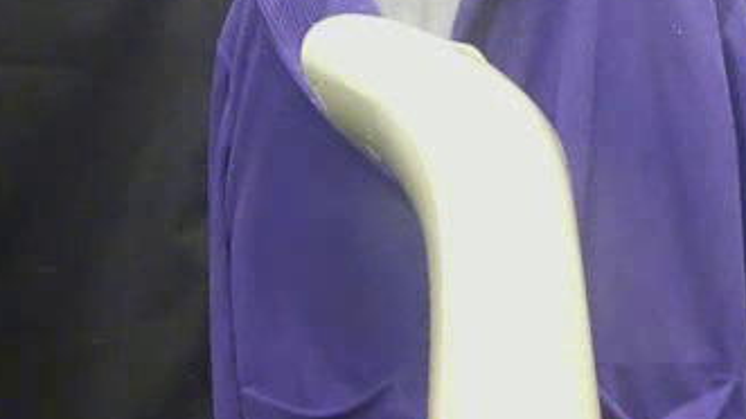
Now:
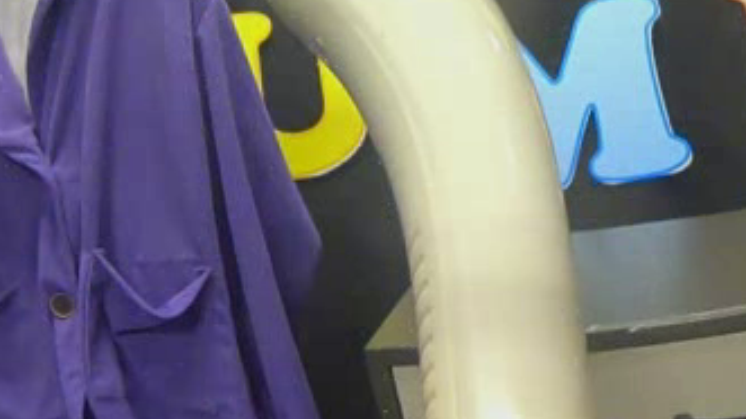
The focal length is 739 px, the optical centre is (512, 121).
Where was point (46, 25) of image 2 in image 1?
[486, 3]
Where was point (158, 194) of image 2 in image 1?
[671, 268]
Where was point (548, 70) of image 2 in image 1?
out of view
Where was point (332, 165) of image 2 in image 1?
hidden
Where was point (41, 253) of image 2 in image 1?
hidden
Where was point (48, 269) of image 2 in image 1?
hidden
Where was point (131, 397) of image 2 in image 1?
out of view
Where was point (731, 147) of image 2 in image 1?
out of view
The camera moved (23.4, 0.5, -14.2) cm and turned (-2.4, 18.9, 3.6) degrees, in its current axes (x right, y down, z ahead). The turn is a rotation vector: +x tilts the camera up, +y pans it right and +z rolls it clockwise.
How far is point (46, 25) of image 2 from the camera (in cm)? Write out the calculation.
Same point in image 1: (486, 3)
Lens distortion: too large to triangulate
Estimated depth ≈ 52.5 cm
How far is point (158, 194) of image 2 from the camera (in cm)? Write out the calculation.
Same point in image 1: (671, 268)
Lens distortion: too large to triangulate
Estimated depth ≈ 51.8 cm
